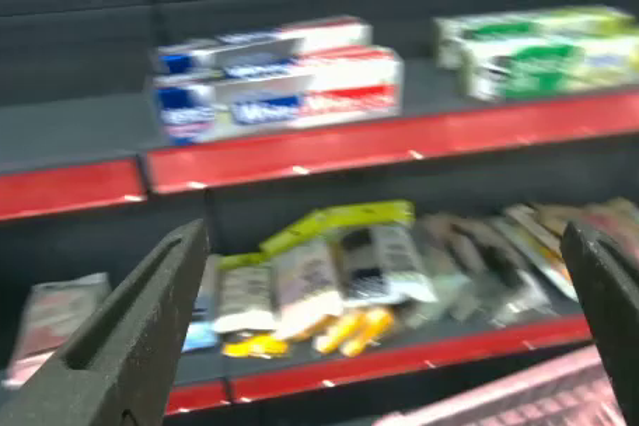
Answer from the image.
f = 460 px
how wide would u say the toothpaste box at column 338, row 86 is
Roughly 5.7 centimetres.

